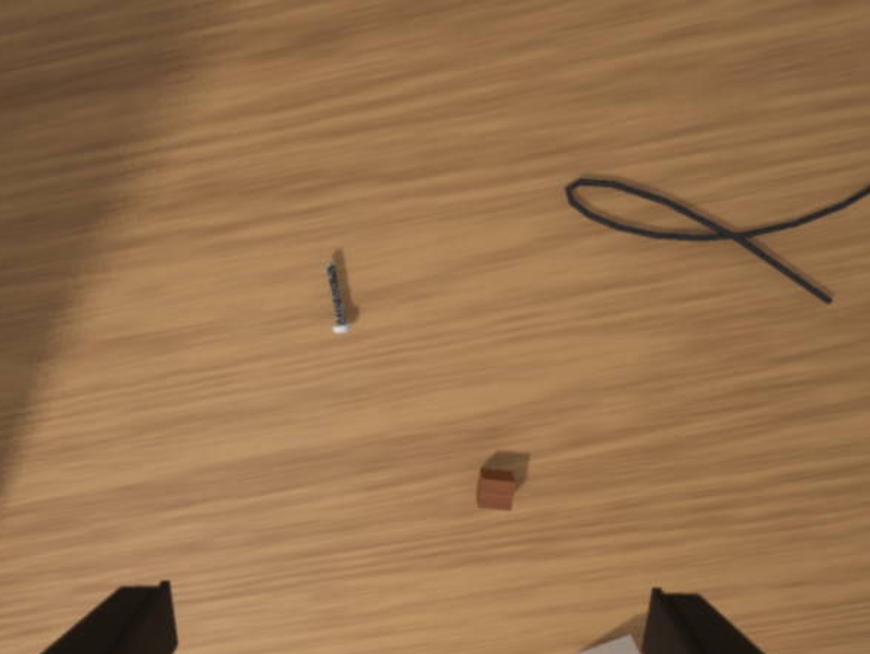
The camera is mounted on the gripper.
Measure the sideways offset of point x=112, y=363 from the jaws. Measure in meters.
Left by 0.168 m
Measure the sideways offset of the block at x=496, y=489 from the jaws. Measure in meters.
Right by 0.043 m
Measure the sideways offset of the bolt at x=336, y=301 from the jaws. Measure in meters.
Left by 0.042 m
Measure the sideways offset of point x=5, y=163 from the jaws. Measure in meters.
Left by 0.204 m
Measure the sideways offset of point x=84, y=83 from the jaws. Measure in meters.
Left by 0.159 m
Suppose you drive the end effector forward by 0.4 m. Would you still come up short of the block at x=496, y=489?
No
